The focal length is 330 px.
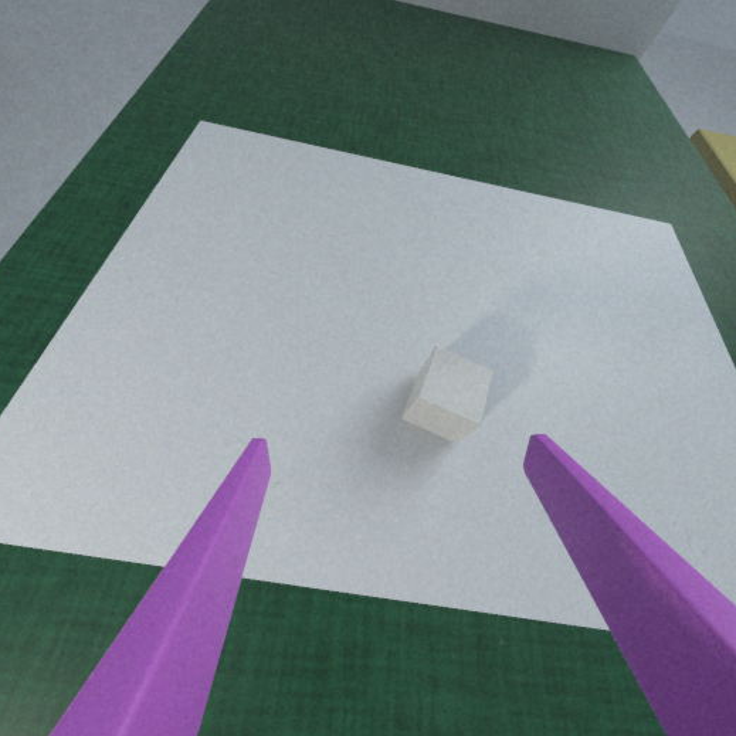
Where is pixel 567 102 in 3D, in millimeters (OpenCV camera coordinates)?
(242, -322, 404)

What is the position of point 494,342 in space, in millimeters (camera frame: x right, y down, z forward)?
(85, -17, 226)

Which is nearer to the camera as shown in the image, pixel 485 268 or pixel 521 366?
pixel 521 366

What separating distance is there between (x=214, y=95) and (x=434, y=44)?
30.5cm

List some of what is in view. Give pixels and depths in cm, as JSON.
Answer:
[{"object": "block", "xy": [448, 396], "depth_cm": 16.5}]

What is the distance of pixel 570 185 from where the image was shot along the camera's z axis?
0.325 m

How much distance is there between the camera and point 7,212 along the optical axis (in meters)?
1.192

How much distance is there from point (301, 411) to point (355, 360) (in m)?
0.045

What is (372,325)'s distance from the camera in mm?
217

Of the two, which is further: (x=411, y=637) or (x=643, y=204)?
(x=643, y=204)

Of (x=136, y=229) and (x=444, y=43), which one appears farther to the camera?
(x=444, y=43)

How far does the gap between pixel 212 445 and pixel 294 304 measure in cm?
9.9

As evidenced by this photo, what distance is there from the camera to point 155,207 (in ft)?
0.766

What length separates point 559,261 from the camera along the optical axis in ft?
0.893

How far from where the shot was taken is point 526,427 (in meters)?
0.201

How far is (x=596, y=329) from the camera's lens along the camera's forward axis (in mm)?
245

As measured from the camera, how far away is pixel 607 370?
0.754 ft

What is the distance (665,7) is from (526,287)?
0.569 meters
